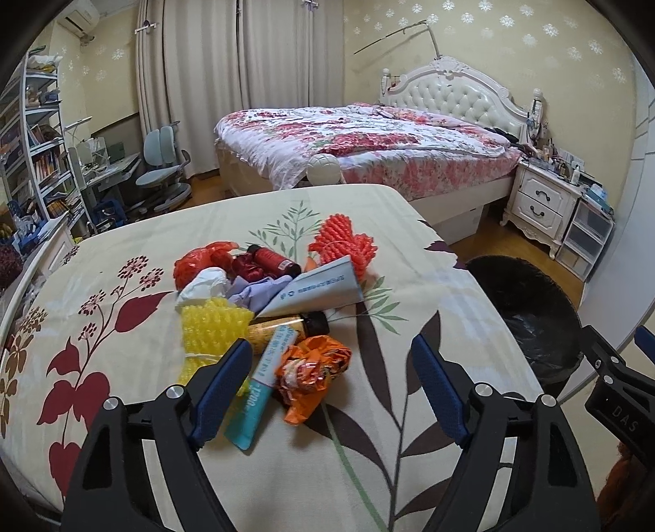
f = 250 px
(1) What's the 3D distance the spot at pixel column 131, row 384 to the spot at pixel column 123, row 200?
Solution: ~286.8cm
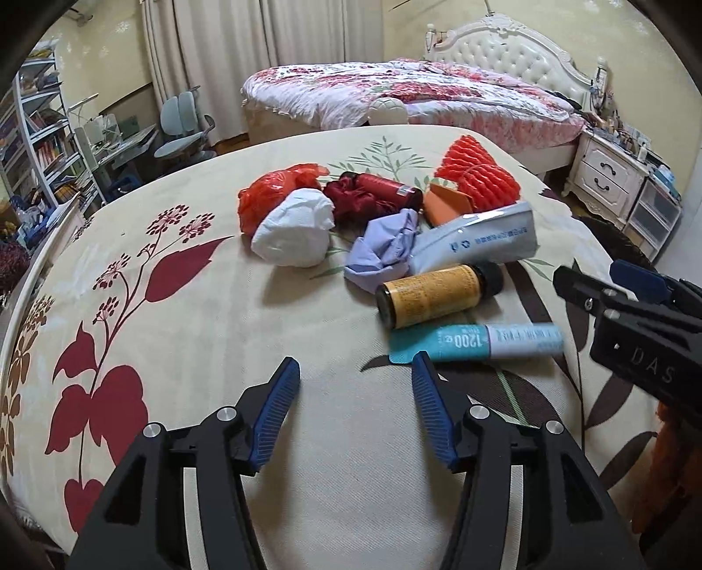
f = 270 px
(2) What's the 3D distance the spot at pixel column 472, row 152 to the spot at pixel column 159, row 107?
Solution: ~282.1cm
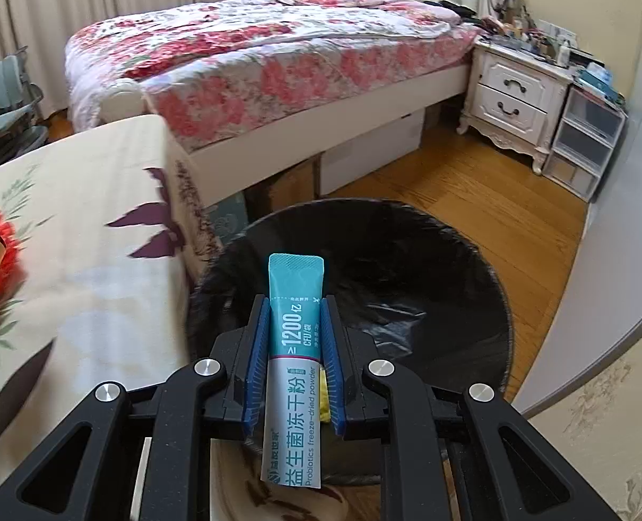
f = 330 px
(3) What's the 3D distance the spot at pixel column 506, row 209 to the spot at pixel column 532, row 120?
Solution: ~52.9cm
